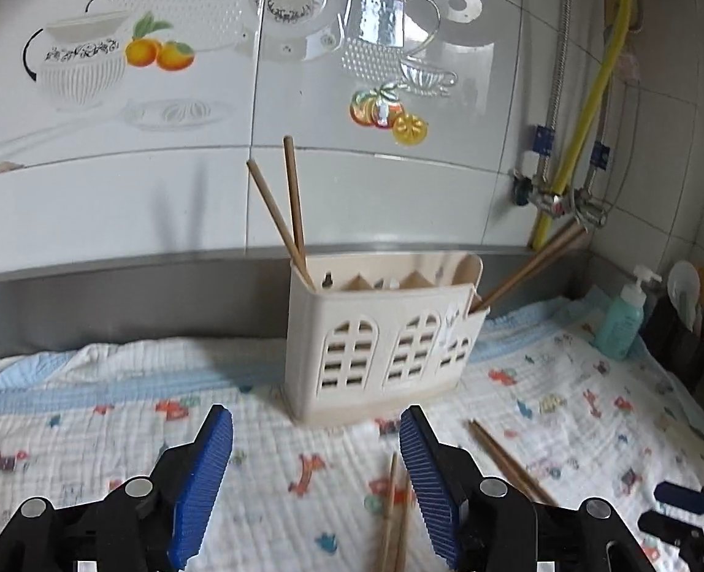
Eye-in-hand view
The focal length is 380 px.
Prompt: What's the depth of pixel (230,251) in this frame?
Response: around 38.1 cm

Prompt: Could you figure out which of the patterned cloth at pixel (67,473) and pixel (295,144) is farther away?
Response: pixel (295,144)

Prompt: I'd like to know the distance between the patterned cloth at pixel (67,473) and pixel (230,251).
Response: around 27.3 cm

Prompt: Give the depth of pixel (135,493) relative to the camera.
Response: around 6.2 cm

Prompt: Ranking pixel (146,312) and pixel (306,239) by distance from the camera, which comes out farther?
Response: pixel (306,239)

